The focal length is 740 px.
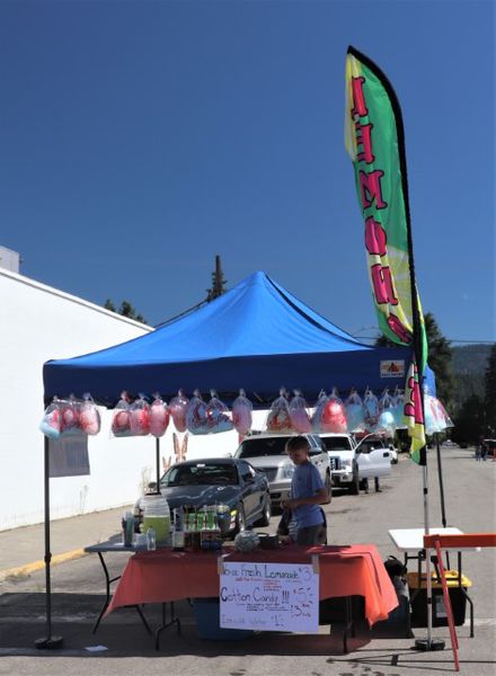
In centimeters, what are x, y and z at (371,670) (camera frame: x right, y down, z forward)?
(93, 252, 558)

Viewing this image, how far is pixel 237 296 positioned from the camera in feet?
27.7

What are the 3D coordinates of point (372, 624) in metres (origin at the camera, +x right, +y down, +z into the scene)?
(1.06, 2.45, 6.32)

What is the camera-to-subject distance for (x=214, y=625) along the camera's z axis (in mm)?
6480

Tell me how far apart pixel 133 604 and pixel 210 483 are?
6.27 meters

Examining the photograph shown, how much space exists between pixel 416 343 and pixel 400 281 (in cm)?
55

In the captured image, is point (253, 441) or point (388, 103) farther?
point (253, 441)

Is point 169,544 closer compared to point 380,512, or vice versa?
point 169,544

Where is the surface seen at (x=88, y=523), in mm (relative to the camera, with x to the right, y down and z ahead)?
(-3328, 3869, 15422)

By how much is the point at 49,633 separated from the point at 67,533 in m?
7.91

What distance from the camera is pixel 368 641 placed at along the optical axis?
21.0 ft

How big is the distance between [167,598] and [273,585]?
926mm

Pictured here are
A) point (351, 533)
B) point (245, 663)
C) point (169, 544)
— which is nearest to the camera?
point (245, 663)

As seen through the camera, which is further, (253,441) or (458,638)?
(253,441)

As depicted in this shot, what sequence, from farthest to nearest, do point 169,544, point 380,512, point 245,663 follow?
point 380,512, point 169,544, point 245,663

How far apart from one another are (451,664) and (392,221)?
11.6ft

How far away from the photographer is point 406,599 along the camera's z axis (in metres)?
6.66

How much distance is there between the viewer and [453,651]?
5.59m

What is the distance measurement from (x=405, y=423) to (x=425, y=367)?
3.12ft

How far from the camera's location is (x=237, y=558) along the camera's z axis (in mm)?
6230

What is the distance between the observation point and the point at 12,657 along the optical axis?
618 centimetres

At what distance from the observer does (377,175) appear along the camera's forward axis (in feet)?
20.7

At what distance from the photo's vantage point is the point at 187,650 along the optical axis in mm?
6250
